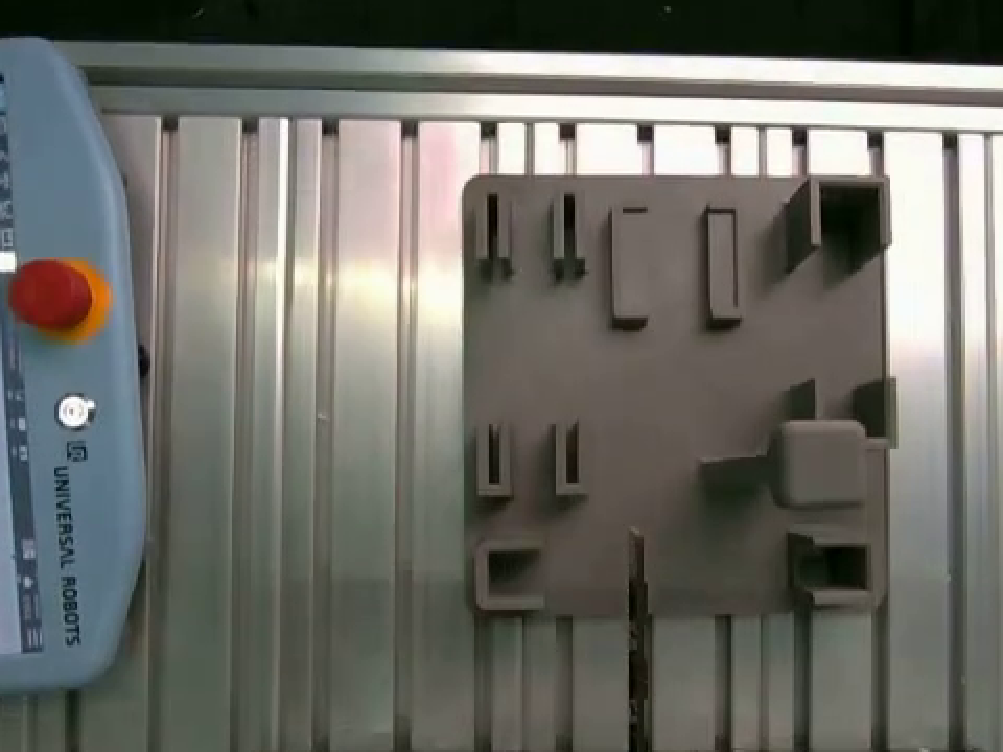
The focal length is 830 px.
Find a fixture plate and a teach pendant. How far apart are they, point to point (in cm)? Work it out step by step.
Fixture plate: pixel (671, 395), depth: about 40.7 cm
Teach pendant: pixel (3, 372), depth: about 36.8 cm
Difference in the image plane: about 30.4 cm
Depth difference = 40.7 - 36.8 = 3.9 cm
Straight-line distance = sqrt(difference in the image plane^2 + depth difference^2) = sqrt(30.4^2 + 3.9^2) = 30.6 cm
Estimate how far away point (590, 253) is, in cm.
40.6
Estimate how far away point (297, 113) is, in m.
0.41
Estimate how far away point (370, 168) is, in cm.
41.1
